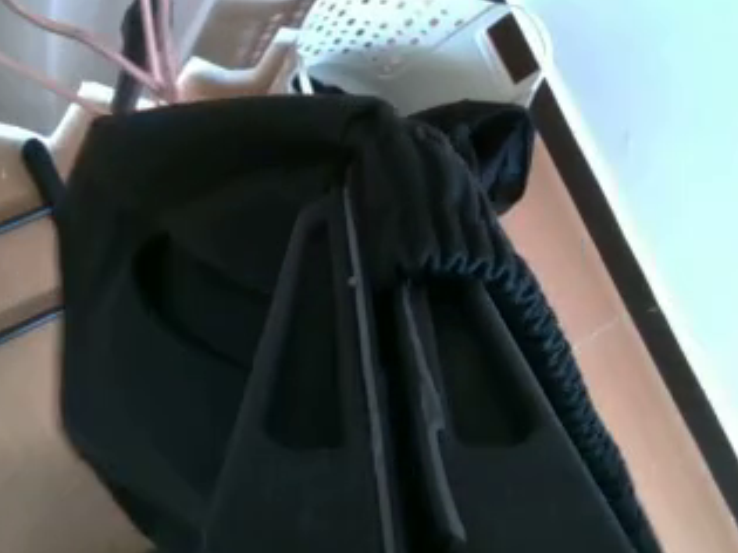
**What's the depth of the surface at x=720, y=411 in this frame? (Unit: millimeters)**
1655 millimeters

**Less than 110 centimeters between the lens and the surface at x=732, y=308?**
no

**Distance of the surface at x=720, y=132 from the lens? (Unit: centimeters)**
138.8 centimeters

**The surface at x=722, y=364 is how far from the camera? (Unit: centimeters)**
159.7 centimeters

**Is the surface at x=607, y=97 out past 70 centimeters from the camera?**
yes

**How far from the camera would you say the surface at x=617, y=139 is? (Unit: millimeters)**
1572 millimeters

